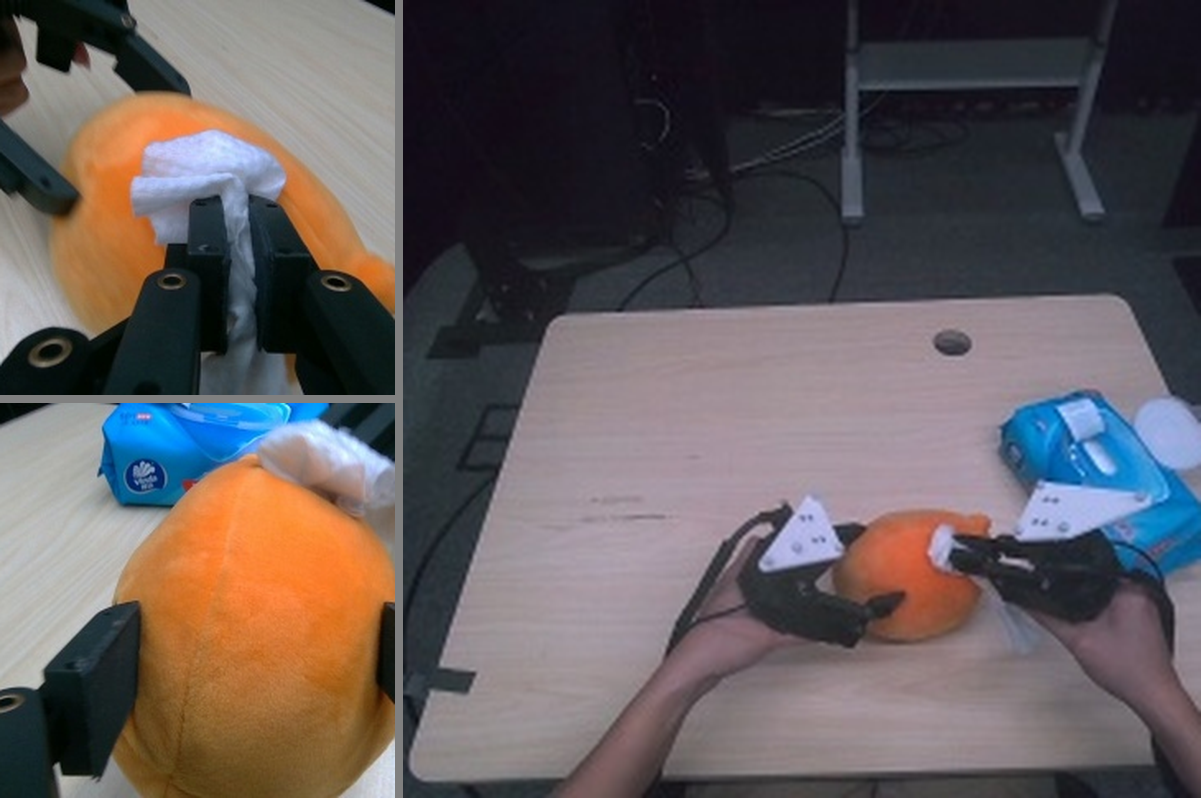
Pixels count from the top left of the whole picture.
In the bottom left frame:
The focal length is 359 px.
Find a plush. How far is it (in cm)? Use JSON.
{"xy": [259, 617], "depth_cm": 8.0}
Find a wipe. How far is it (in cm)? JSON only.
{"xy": [339, 459], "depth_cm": 10.8}
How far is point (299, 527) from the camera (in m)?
0.090
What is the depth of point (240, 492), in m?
0.093
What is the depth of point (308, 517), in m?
0.092
